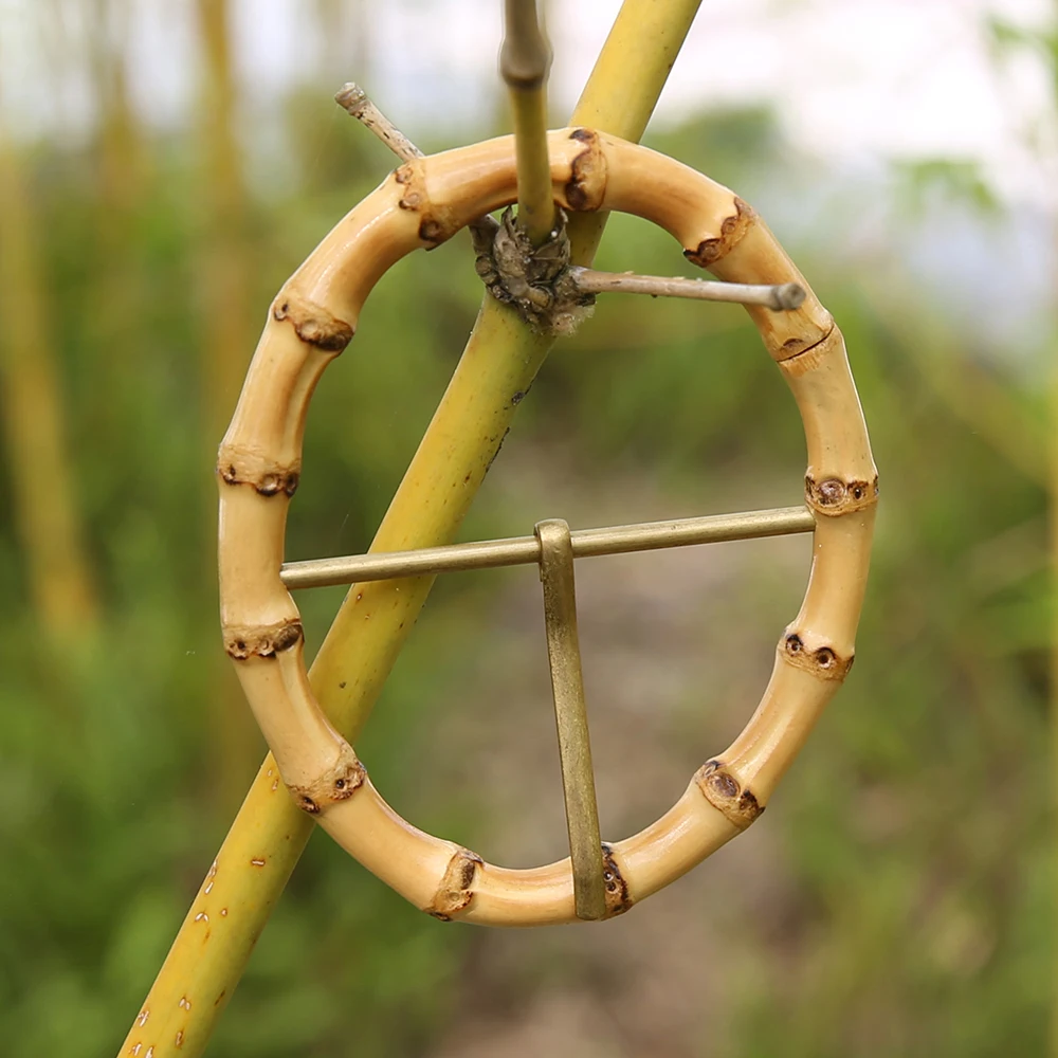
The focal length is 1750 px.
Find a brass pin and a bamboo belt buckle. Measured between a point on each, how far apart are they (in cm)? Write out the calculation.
Brass pin: at (529, 549), depth ≈ 20.8 cm
Bamboo belt buckle: at (554, 547), depth ≈ 20.8 cm
Offset across the image ≈ 0.3 cm
Depth offset = 20.8 − 20.8 = 0.0 cm
Total distance = √(offset across the image² + depth offset²) = √(0.3² + 0.0²) = 0.3 cm
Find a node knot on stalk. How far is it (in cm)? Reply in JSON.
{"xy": [532, 275], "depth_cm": 20.4}
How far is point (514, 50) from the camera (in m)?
0.174
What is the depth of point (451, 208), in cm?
20.2
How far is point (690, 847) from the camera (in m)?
0.217
